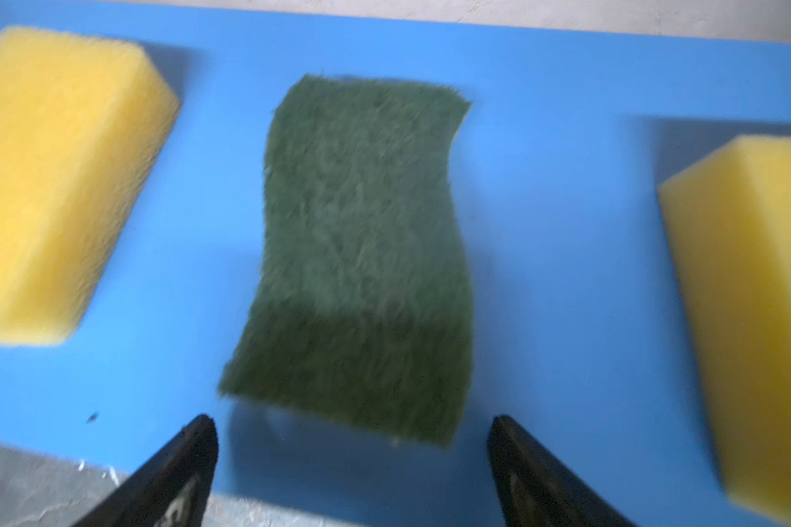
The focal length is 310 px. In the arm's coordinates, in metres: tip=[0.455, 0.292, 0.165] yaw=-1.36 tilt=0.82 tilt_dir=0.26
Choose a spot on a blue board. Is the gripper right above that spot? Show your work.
Blue board: at (593, 111)
Going straight down, the gripper lands at: (349, 429)
Error right in the image ≈ 0.106 m
Error up in the image ≈ 0.113 m
Image right, in the arm's axes = (cos(yaw), sin(yaw)) = (cos(-1.36), sin(-1.36)) = (0.209, -0.978)
Image up, in the arm's axes = (-sin(yaw), cos(yaw)) = (0.978, 0.209)
Move = error right × image right + error up × image up = 0.106 × (0.209, -0.978) + 0.113 × (0.978, 0.209) = (0.133, -0.080) m
Target = tip + move = (0.455, 0.292) + (0.133, -0.080) = (0.588, 0.212) m
Distance to move = √(0.133² + (-0.080)²) = 0.155 m
Lined up (within 0.02 m)? 0.155 ≥ 0.02, so no
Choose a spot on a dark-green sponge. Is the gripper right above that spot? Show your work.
Dark-green sponge: at (353, 349)
Going straight down, the gripper lands at: (349, 429)
Error right in the image ≈ 0.001 m
Error up in the image ≈ 0.020 m
Image right, in the arm's axes = (cos(yaw), sin(yaw)) = (cos(-1.36), sin(-1.36)) = (0.209, -0.978)
Image up, in the arm's axes = (-sin(yaw), cos(yaw)) = (0.978, 0.209)
Move = error right × image right + error up × image up = 0.001 × (0.209, -0.978) + 0.020 × (0.978, 0.209) = (0.020, 0.003) m
Target = tip + move = (0.455, 0.292) + (0.020, 0.003) = (0.475, 0.295) m
Distance to move = √(0.020² + 0.003²) = 0.02022 m
Lined up (within 0.02 m)? 0.02022 ≥ 0.02, so no
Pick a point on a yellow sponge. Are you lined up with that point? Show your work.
Yellow sponge: at (55, 122)
Going straight down, the gripper lands at: (349, 429)
Error right in the image ≈ -0.107 m
Error up in the image ≈ 0.098 m
Image right, in the arm's axes = (cos(yaw), sin(yaw)) = (cos(-1.36), sin(-1.36)) = (0.209, -0.978)
Image up, in the arm's axes = (-sin(yaw), cos(yaw)) = (0.978, 0.209)
Move = error right × image right + error up × image up = -0.107 × (0.209, -0.978) + 0.098 × (0.978, 0.209) = (0.073, 0.125) m
Target = tip + move = (0.455, 0.292) + (0.073, 0.125) = (0.528, 0.417) m
Distance to move = √(0.073² + 0.125²) = 0.145 m
Lined up (within 0.02 m)? 0.145 ≥ 0.02, so no
